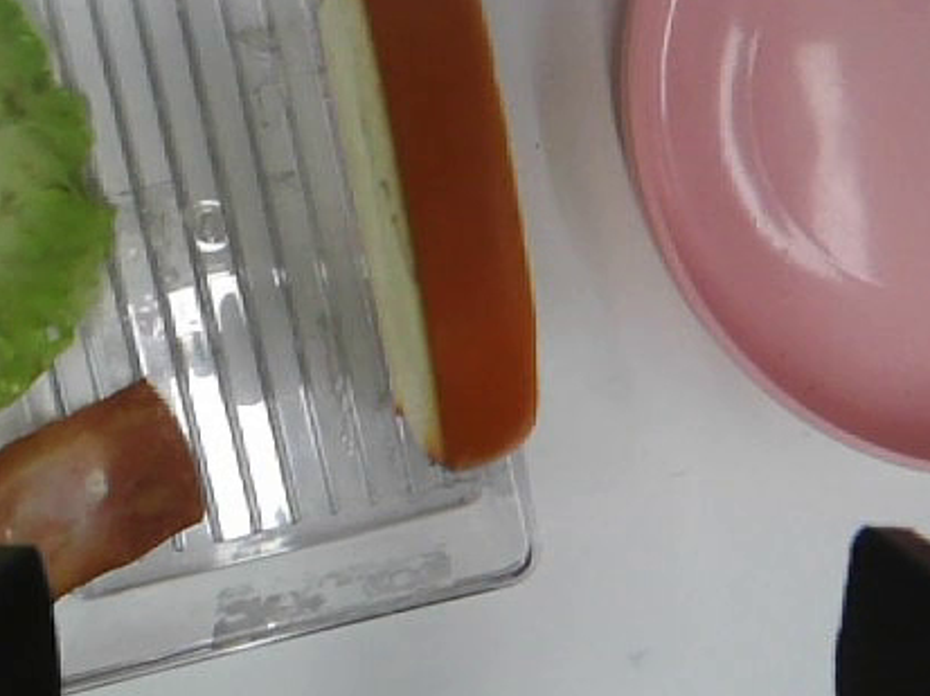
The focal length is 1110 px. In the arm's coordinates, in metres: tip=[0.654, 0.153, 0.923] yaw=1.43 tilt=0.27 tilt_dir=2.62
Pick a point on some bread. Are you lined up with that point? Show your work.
Bread: pixel (435, 215)
Spot straight below the gripper: (357, 358)
Gap right in the image: about 0.005 m
Gap up in the image: about 0.043 m
Image right, in the arm's axes = (cos(yaw), sin(yaw)) = (cos(1.43), sin(1.43)) = (0.140, 0.990)
Image up, in the arm's axes = (-sin(yaw), cos(yaw)) = (-0.990, 0.140)
Move = gap right * image right + gap up * image up = 0.005 * (0.140, 0.990) + 0.043 * (-0.990, 0.140) = (-0.042, 0.011) m
New position = tip + move = (0.654, 0.153) + (-0.042, 0.011) = (0.612, 0.164) m
Length of the move = sqrt((-0.042)^2 + 0.011^2) = 0.043 m
Lined up (within 0.02 m)? 0.043 >= 0.02, so no
